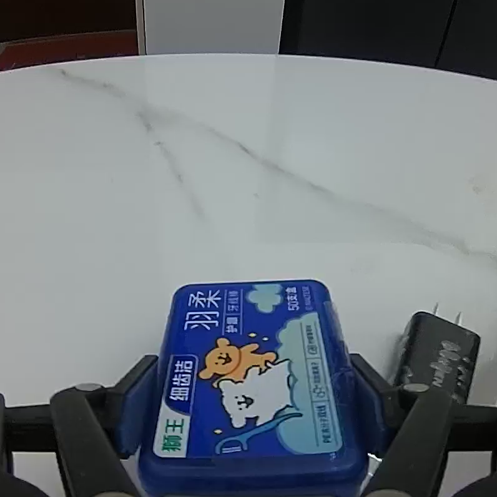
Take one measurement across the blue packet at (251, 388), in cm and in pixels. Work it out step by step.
Actual span ≈ 5.4 cm
Edge pixels: (159, 387), (354, 391)
Span in pixels = √((354 - 159)² + (391 - 387)²) = 195 px
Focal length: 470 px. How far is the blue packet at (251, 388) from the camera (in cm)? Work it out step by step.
Depth = focal length × actual span / span in pixels = 470 × 5.4 / 195 = 13.0 cm
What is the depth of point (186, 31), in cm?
105.0
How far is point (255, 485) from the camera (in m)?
0.103
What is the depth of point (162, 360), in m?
0.136
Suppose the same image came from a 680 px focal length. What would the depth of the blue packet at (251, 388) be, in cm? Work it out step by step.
Depth = focal length × actual span / span in pixels = 680 × 5.4 / 195 = 18.8 cm
